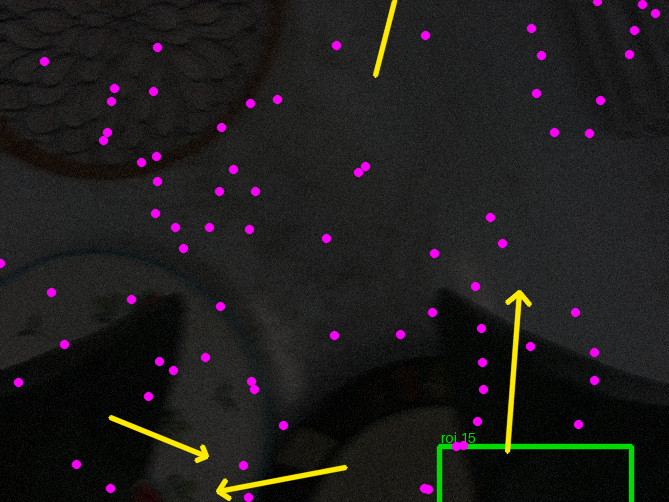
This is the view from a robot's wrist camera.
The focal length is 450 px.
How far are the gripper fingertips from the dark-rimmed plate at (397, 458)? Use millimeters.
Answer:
The dark-rimmed plate at (397, 458) is 166 millimetres away.
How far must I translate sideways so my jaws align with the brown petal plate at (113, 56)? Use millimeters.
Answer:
Probably 119 millimetres to the left.
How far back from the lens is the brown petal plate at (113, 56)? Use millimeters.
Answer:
268 millimetres from the camera.
